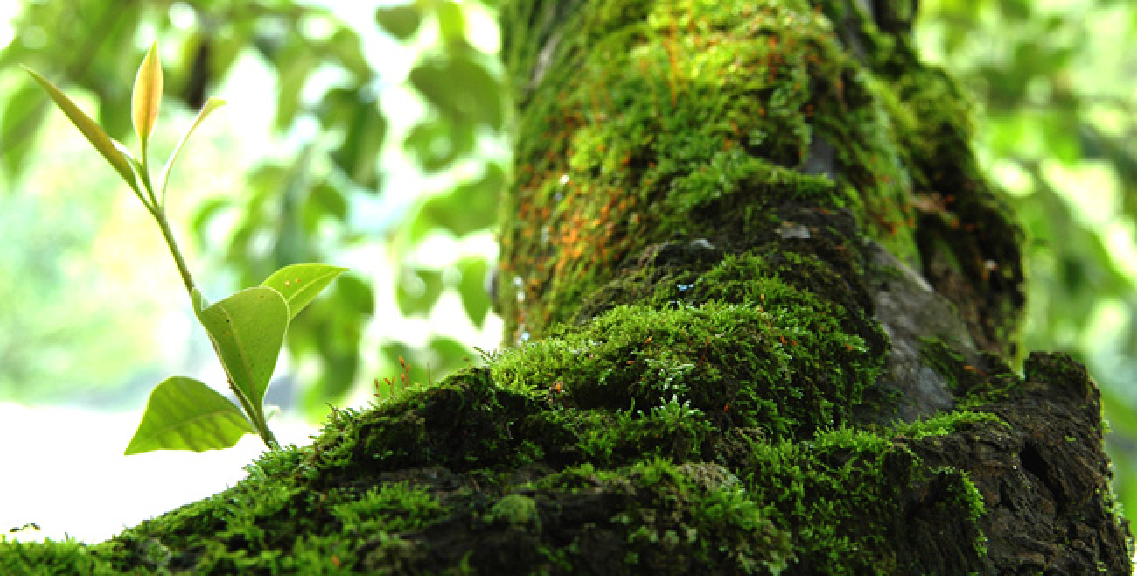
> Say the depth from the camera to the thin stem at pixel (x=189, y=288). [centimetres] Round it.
41
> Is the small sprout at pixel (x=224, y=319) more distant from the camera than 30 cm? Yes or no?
Yes
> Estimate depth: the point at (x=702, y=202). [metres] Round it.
0.48
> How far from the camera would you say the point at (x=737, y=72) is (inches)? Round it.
21
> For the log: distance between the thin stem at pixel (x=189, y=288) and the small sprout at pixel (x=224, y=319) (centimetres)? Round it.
4
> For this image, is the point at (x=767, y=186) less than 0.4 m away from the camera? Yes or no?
No
